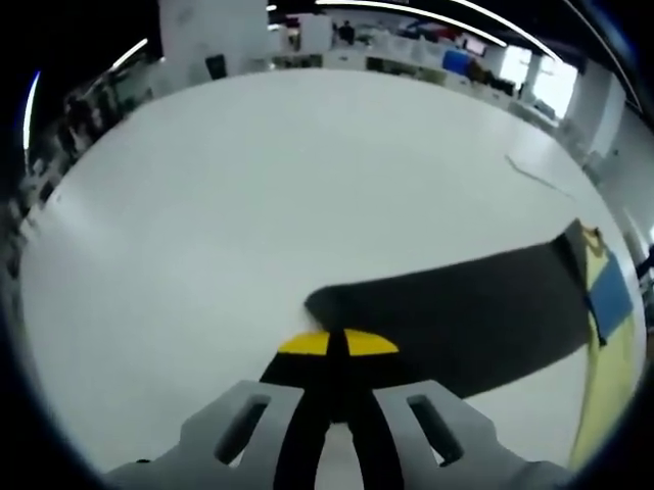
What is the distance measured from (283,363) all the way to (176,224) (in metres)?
0.17

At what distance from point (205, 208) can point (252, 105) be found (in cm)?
31.0

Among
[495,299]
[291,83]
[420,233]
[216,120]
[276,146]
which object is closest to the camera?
[495,299]

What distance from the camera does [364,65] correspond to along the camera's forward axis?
151.7 centimetres

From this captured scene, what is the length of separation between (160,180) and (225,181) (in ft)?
0.39

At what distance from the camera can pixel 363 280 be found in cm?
14.4

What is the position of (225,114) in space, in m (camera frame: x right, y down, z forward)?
(-0.220, -0.249, 0.344)

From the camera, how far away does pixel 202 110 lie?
38.9 centimetres

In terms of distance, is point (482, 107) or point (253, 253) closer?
point (253, 253)

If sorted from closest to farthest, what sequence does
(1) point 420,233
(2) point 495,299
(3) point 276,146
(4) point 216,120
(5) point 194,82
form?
(2) point 495,299, (1) point 420,233, (3) point 276,146, (4) point 216,120, (5) point 194,82

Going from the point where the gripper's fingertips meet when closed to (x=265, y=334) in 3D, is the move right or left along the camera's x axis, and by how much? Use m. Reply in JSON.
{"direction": "left", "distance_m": 0.040}

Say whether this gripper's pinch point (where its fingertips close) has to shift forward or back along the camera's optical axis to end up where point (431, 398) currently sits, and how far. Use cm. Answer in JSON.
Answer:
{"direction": "back", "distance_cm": 7.6}

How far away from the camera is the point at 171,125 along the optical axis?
360mm

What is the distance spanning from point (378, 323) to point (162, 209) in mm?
238

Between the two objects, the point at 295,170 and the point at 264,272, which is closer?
the point at 264,272

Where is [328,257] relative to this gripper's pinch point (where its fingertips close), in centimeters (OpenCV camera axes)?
(-0.2, -3.7, 3.0)

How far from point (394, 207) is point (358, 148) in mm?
105

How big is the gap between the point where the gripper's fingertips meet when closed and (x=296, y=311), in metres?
0.02

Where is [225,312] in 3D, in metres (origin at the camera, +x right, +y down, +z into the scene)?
(-0.073, 0.049, 0.125)

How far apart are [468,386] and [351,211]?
16.0 cm

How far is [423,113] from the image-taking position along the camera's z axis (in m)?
0.36

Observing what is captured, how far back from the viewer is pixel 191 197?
0.632 ft

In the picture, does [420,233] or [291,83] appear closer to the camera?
[420,233]

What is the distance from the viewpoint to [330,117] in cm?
30.9

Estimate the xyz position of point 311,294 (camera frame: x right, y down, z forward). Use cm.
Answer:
(-1.5, 3.5, 13.4)

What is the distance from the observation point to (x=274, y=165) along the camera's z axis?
0.730ft

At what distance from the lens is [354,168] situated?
220 millimetres
